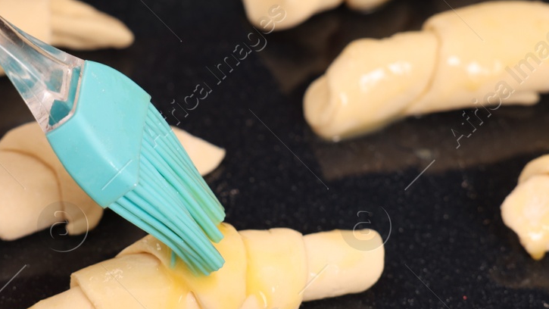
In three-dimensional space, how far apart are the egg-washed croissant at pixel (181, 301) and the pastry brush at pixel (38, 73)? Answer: 2.5 in
